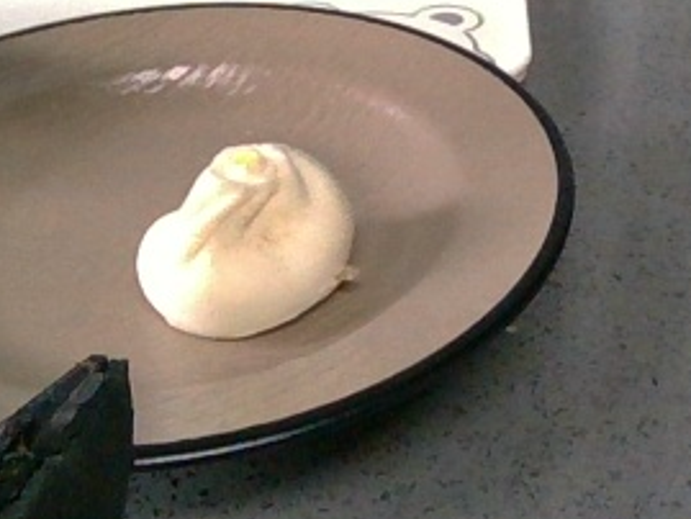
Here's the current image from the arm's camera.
Point (60, 3) vs point (538, 489): is the first one farther from the camera?
A: Yes B: No
A: Yes
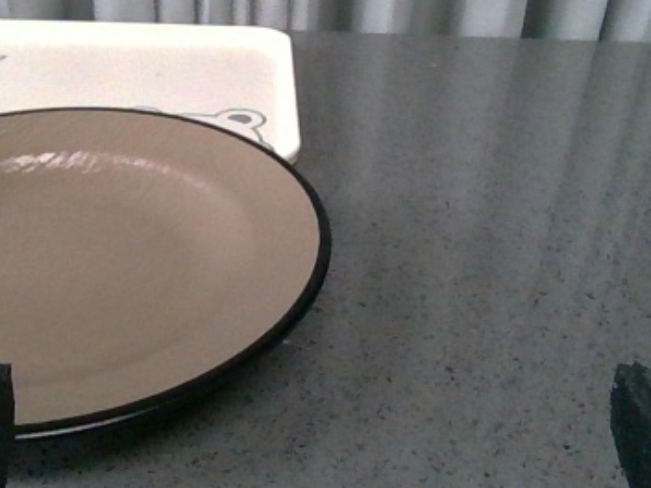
Point (278, 58) vs point (528, 402): is the first one farther from the camera?
A: No B: Yes
B: Yes
